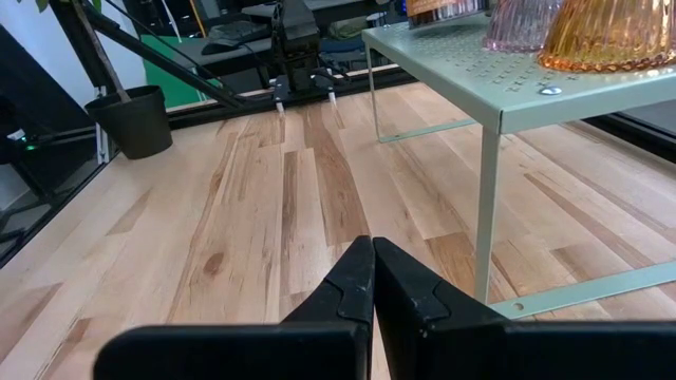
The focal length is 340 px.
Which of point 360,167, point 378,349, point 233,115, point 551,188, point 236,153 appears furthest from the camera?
point 233,115

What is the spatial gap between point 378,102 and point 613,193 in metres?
0.408

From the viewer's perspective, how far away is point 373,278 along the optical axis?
7.9cm

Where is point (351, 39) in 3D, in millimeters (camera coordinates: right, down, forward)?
(49, -1460, 3260)

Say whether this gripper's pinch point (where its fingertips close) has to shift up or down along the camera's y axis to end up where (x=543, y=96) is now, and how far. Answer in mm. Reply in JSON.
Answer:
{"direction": "up", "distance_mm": 63}

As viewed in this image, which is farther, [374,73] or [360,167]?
[374,73]

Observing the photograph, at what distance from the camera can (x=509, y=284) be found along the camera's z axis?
10.17 inches

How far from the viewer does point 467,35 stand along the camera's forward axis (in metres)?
0.301

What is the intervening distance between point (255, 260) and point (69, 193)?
0.389 metres

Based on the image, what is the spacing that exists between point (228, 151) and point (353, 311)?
542 mm

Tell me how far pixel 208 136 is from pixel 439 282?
640 mm

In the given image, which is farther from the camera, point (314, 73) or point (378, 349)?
point (314, 73)

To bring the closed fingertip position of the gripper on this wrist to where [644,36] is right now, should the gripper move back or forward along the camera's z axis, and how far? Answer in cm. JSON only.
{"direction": "forward", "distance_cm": 5.7}

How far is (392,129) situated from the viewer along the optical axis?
1.744 ft

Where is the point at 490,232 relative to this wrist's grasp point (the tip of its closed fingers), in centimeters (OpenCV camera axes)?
(7.1, 0.4, 8.5)

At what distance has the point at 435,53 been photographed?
10.32 inches

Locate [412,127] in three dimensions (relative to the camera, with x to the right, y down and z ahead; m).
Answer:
(0.102, -0.101, 0.527)

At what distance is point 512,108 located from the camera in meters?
0.152

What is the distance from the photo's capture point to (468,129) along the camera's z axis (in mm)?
494

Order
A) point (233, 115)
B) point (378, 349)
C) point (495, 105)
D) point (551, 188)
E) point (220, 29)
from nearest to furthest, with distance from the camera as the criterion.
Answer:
point (495, 105) < point (378, 349) < point (551, 188) < point (233, 115) < point (220, 29)

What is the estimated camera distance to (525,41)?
232 millimetres

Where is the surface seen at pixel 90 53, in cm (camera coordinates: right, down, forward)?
(-43.7, -23.9, 58.1)

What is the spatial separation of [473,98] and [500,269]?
157 millimetres

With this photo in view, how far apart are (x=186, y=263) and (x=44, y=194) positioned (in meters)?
0.363

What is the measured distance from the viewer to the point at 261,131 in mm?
616

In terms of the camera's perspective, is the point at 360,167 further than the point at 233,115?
No

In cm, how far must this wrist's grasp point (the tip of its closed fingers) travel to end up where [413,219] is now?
24.0
